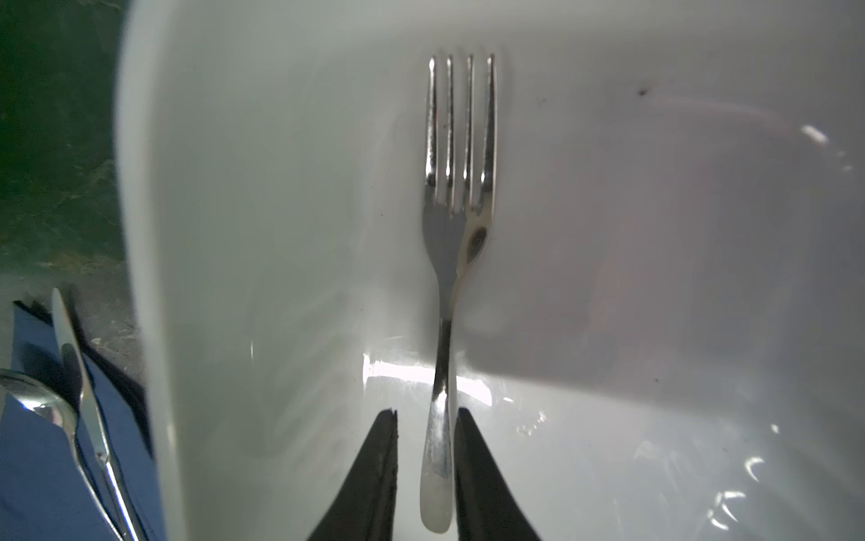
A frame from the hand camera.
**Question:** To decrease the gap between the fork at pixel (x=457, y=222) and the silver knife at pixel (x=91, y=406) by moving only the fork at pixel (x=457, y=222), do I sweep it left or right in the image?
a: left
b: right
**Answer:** a: left

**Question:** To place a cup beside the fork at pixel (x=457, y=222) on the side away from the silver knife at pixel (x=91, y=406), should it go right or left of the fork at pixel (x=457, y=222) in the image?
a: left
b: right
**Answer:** b: right

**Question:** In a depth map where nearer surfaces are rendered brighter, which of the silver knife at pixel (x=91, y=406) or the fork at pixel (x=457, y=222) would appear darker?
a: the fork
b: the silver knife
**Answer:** b: the silver knife

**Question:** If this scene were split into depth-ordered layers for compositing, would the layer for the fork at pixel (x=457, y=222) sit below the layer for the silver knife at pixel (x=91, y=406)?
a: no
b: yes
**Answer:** a: no

